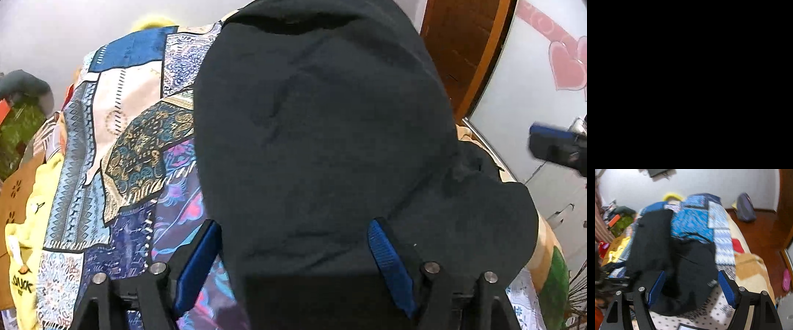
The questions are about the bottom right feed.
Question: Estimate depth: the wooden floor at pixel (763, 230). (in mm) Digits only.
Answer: 928

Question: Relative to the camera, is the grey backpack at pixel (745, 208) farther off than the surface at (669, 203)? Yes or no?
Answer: yes

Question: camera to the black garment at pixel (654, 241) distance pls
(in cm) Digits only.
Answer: 18.4

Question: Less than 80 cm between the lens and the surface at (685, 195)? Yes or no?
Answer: no

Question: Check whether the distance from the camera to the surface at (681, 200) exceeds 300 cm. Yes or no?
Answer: no

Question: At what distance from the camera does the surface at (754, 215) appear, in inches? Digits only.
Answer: 40.1

